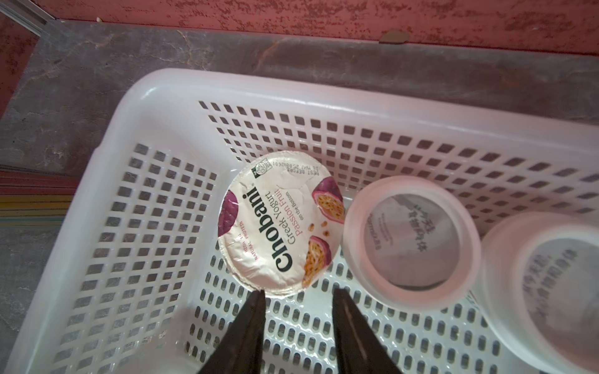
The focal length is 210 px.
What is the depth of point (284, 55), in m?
0.254
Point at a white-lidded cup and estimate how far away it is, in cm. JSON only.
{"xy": [410, 234], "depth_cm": 12.3}
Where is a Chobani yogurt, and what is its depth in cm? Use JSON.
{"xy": [281, 217], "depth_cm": 15.5}
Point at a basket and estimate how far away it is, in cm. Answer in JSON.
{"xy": [138, 287], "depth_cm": 17.1}
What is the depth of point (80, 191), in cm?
14.0
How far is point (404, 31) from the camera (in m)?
0.238
